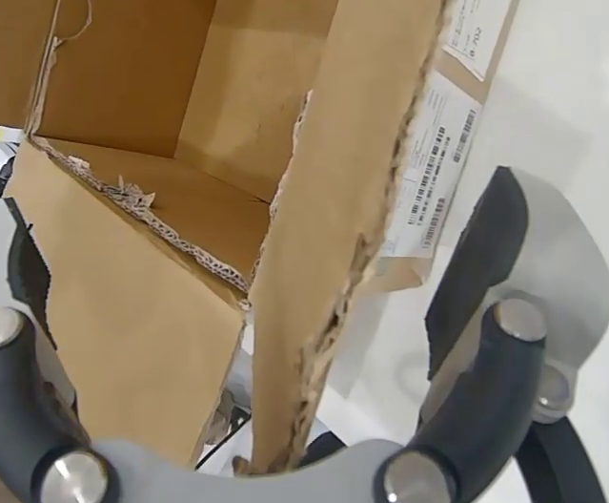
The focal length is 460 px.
Distance (the spot at pixel column 40, row 123, the spot at pixel column 29, row 172) (mm) = 55
farthest of the spot at pixel column 501, row 180 and the spot at pixel column 68, row 139 = spot at pixel column 68, row 139
depth margin the spot at pixel column 40, row 123 over the spot at pixel column 604, row 11 (mm) = 125
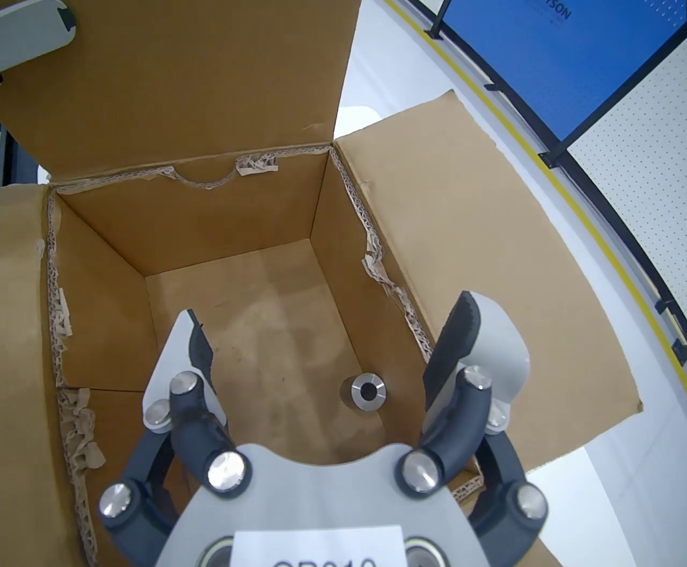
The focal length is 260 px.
Distance (the spot at pixel column 596, row 373, the spot at pixel column 380, row 528) (mm) = 235
farthest of the spot at pixel column 380, row 528 and the spot at pixel column 606, row 295 = spot at pixel column 606, row 295
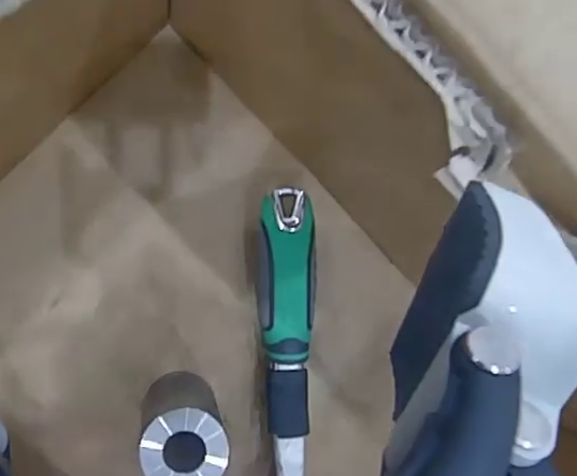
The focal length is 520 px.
Distance (the spot at pixel column 208, row 213, the spot at pixel column 294, row 289) (mm) = 58
farthest of the spot at pixel column 423, row 390 and the spot at pixel column 22, row 314 = spot at pixel column 22, row 314
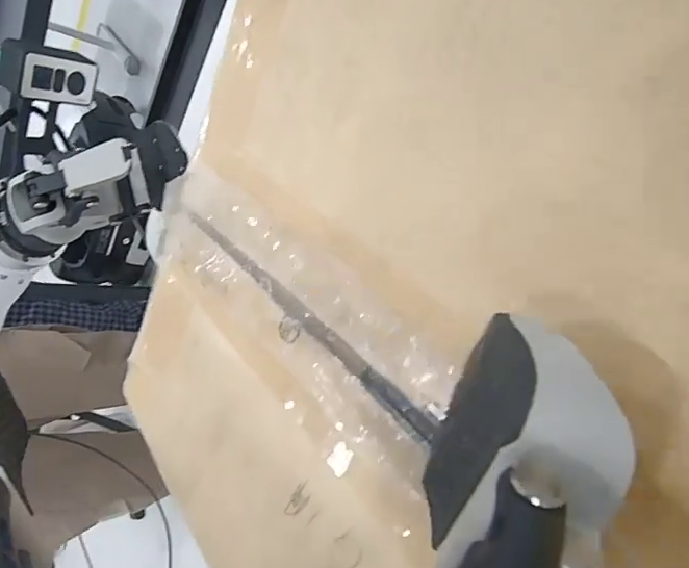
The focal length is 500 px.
Distance (the spot at pixel column 31, row 387, the spot at pixel column 205, row 399) (mm) = 649
farthest of the spot at pixel column 461, row 278 and the spot at pixel column 31, row 387 = spot at pixel column 31, row 387
